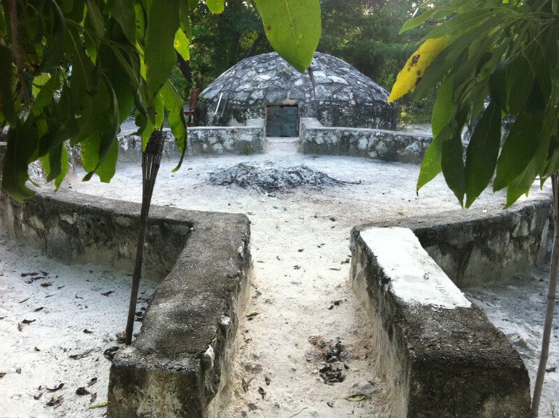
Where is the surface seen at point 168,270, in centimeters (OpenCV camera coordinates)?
(-79, 44, 329)

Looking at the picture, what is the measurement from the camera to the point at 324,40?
1744cm

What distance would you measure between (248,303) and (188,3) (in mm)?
2271

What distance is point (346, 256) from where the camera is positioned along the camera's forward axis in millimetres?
3932

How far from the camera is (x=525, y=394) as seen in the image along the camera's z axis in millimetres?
1570

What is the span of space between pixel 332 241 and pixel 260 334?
5.99ft

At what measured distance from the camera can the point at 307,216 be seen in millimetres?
5082

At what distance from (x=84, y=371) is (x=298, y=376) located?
3.60 feet

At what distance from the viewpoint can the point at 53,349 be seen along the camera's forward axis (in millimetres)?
2566

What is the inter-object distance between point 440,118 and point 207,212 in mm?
2451

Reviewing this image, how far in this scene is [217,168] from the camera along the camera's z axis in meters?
7.32

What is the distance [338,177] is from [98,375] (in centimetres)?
506

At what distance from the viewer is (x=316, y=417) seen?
2.03 meters

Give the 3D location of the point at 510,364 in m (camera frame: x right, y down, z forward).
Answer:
(0.79, 0.53, 1.58)

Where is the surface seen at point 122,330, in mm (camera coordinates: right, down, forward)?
(-939, 726, 2764)

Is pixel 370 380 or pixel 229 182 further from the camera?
pixel 229 182

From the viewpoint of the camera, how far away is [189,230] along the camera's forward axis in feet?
10.3

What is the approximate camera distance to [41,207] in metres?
3.72

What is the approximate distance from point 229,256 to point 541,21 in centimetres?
195

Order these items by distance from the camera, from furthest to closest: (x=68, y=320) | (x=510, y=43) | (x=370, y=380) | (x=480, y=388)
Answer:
(x=68, y=320) > (x=370, y=380) > (x=480, y=388) > (x=510, y=43)

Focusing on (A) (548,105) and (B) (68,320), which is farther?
(B) (68,320)

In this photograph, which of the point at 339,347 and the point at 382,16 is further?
the point at 382,16

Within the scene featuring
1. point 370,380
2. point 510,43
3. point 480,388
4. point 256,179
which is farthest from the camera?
point 256,179
